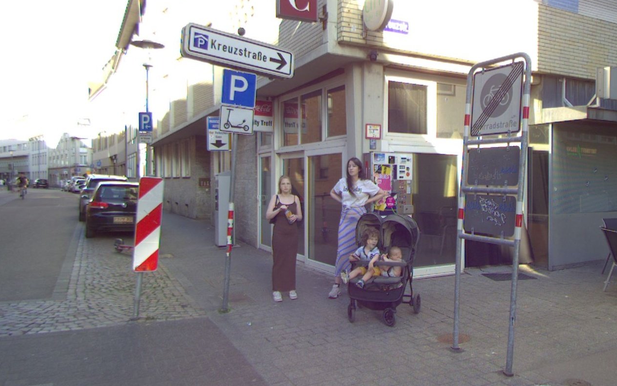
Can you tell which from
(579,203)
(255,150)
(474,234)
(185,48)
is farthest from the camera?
(255,150)

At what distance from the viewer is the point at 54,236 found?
12750 millimetres

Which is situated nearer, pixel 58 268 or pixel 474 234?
pixel 474 234

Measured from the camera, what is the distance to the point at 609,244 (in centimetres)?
630

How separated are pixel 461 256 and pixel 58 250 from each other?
7970 millimetres

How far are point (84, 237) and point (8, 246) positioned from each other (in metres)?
1.94

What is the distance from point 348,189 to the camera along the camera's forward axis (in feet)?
20.6

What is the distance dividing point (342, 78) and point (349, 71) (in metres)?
0.16

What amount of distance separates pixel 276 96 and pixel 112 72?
154 ft

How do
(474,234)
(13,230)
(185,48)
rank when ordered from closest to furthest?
1. (474,234)
2. (185,48)
3. (13,230)

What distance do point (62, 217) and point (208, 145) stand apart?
9.46 m

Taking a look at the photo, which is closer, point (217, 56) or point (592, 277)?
point (217, 56)

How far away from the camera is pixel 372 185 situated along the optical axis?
6316 millimetres

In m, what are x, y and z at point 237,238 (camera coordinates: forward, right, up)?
(11.76, -1.65, -1.03)

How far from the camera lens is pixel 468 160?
432 centimetres

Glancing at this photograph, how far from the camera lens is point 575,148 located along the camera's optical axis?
8.03 meters

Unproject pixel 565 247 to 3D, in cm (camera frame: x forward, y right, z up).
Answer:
(810, 453, -94)

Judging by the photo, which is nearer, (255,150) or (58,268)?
(58,268)

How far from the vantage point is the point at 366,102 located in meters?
6.73

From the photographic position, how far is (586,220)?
830 centimetres

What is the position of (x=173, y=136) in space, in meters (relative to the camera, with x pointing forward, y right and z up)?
(21.81, -5.84, 2.37)

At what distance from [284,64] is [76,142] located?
277 ft

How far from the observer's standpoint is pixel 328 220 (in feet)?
26.4
